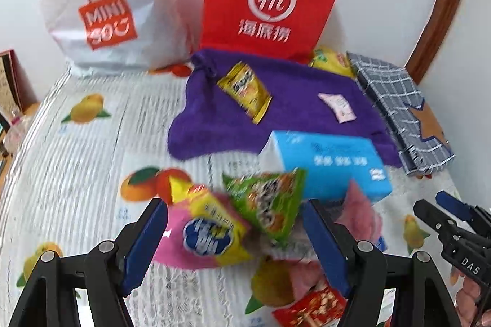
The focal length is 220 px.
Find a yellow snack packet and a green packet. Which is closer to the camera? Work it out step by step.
Yellow snack packet: at (245, 88), depth: about 31.1 cm
Green packet: at (268, 200), depth: about 18.3 cm
Comparison: 18.3 < 31.1
Closer to the camera: green packet
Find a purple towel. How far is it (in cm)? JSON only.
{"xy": [297, 106], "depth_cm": 36.8}
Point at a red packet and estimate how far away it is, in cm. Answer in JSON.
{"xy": [312, 313], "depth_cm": 14.3}
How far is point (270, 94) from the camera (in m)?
0.38
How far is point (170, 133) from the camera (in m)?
0.25
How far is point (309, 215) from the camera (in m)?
0.10
